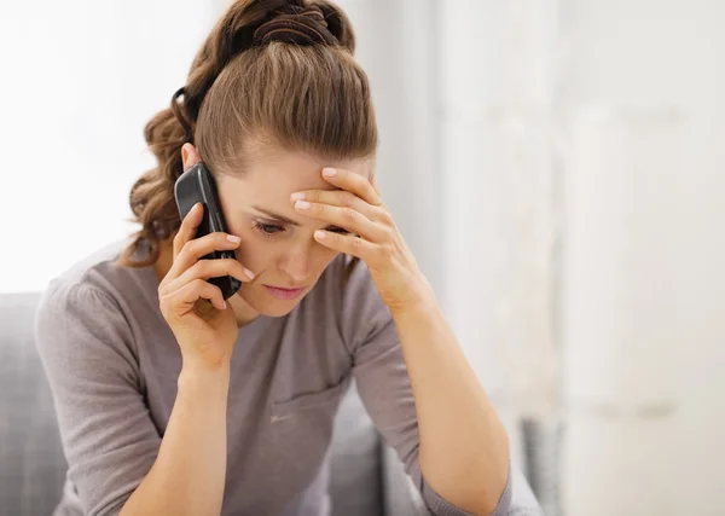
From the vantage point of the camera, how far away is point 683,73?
180 centimetres

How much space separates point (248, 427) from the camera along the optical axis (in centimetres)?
120

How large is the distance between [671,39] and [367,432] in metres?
1.13

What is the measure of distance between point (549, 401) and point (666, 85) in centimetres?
80

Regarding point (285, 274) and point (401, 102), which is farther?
point (401, 102)

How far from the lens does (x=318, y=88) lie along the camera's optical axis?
3.09 ft

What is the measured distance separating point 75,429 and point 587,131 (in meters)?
1.32

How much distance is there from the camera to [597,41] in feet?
5.95

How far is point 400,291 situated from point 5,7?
1.23 metres

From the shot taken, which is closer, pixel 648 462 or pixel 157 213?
pixel 157 213

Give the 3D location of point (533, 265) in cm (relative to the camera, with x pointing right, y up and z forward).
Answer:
(41, -2, 185)

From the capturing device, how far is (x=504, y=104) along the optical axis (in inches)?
70.5

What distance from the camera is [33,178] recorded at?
179 centimetres

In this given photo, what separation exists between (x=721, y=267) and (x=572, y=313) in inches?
14.4

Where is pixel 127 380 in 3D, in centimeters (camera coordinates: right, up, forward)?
(-33, -17, 109)

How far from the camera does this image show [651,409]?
1939mm

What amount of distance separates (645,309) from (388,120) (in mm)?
779

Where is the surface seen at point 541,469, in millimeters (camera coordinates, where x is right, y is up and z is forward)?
(438, -516, 1893)

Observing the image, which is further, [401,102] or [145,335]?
[401,102]

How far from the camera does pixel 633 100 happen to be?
182cm

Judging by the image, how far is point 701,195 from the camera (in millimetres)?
1836
